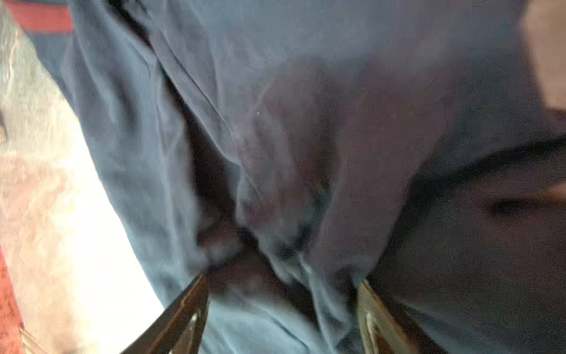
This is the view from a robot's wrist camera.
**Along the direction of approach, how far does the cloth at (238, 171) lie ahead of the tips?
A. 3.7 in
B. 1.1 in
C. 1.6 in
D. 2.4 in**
C. 1.6 in

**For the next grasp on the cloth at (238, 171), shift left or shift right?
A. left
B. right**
A. left

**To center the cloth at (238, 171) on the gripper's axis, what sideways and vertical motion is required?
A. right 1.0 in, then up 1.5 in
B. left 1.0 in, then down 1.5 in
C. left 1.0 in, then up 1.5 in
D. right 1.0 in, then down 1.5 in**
C. left 1.0 in, then up 1.5 in

